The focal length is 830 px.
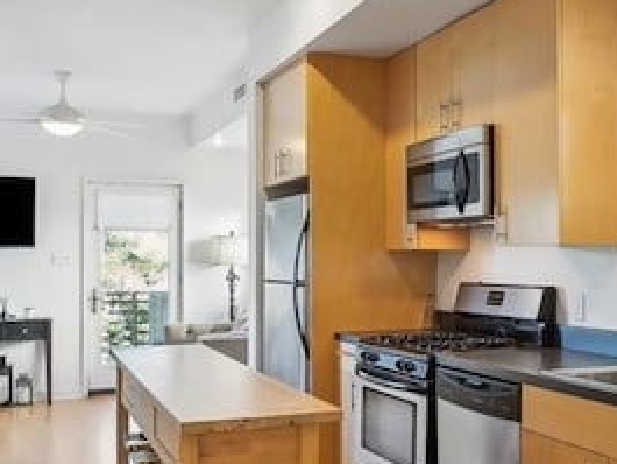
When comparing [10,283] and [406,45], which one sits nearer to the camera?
[406,45]

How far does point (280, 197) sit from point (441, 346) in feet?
5.41

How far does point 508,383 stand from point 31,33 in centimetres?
407

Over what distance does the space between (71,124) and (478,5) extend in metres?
3.76

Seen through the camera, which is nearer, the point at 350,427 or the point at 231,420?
the point at 231,420

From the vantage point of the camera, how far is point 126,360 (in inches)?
129

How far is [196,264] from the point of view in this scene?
8573 mm

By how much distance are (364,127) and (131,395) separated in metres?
2.00

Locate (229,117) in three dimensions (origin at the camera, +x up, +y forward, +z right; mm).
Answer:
(937, 7001, -633)

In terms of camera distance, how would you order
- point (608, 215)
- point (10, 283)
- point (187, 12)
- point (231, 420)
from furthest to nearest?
point (10, 283), point (187, 12), point (608, 215), point (231, 420)

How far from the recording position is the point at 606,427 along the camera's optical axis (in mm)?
2242

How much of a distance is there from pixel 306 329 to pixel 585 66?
2019mm

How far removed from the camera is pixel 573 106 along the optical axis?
3.03 meters

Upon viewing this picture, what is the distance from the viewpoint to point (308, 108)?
14.5 feet

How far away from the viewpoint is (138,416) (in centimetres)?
295

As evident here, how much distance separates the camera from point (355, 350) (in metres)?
3.96

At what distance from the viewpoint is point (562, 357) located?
3.06 meters

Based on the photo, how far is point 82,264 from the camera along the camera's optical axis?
8.25 m

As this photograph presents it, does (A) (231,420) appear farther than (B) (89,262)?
No

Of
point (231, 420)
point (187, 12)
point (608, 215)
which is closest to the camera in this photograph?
point (231, 420)

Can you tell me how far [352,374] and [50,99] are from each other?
15.7 ft

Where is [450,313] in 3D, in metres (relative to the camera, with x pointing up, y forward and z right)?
(-0.43, 4.30, 0.76)

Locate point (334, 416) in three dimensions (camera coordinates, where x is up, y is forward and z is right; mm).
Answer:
(-490, 2186, 71)
